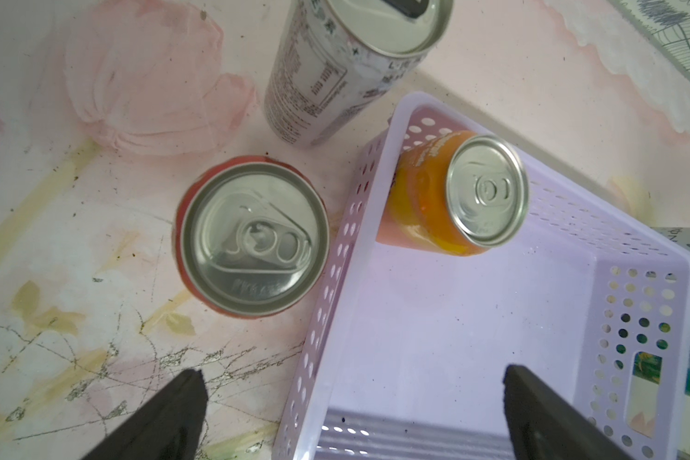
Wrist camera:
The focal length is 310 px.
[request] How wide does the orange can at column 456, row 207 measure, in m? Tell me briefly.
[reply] Around 0.074 m across.
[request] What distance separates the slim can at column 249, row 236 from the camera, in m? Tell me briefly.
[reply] Roughly 0.119 m from the viewpoint.
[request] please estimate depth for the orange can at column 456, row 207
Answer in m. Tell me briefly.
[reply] Somewhere near 0.154 m.
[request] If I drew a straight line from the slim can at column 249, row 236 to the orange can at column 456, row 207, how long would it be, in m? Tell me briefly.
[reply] Roughly 0.097 m.
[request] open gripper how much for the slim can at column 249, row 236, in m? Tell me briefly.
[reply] 0.058 m or so.
